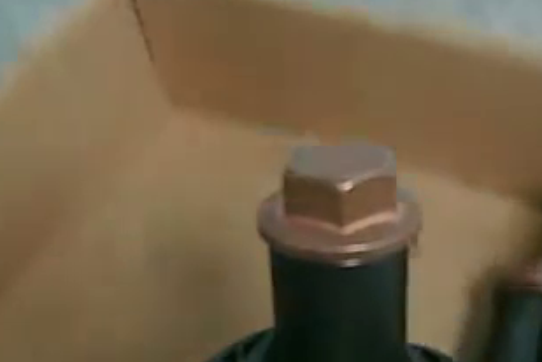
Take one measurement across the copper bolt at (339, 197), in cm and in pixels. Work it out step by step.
Actual size ≈ 1.5 cm
Edges: (339, 144), (339, 264)
Apparent size = 264 − 144 = 120 px
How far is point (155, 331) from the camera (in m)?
0.199
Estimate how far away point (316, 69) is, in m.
0.215
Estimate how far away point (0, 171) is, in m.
0.194
